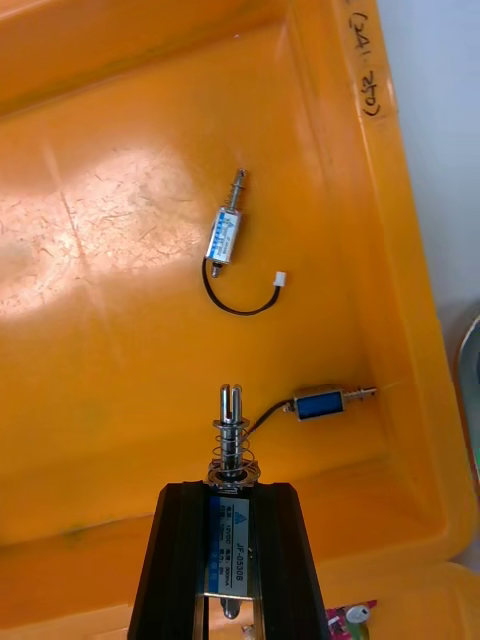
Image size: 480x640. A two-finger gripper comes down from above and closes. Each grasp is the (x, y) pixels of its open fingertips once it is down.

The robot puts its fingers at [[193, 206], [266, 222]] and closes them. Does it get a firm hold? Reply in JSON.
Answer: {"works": true}

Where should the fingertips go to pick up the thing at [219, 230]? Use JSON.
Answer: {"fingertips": [[201, 208], [259, 225]]}

